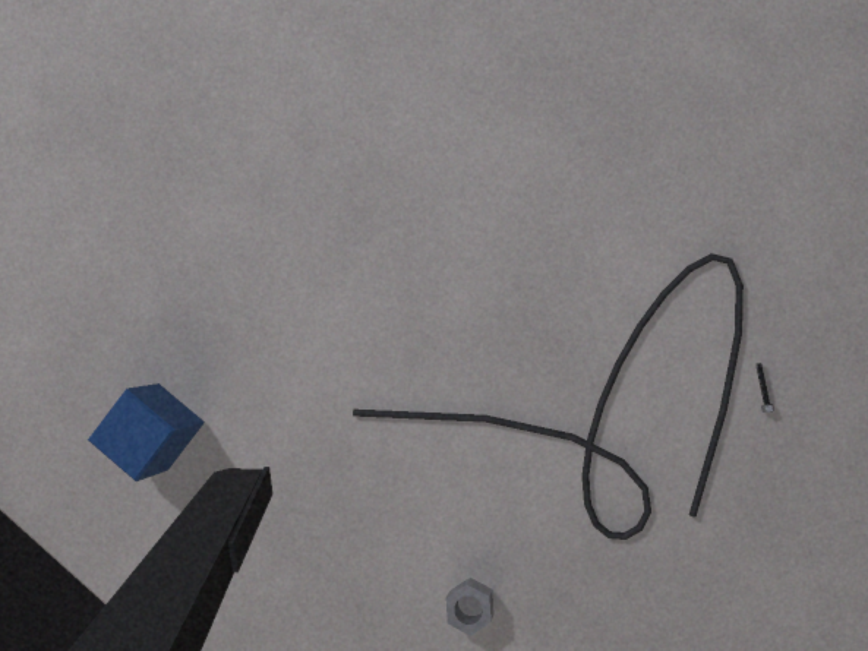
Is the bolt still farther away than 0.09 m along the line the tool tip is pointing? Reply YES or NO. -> YES.
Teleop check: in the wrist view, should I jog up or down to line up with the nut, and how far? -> Go 0.198 m down.
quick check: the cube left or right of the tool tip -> Pretty sure it's left.
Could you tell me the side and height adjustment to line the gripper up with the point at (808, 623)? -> Slide 0.119 m to the right and 0.193 m down.
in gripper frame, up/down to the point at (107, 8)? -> 0.049 m up in the wrist view.
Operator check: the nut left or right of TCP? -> Should be left.
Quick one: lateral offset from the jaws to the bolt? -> Something like 0.100 m to the right.
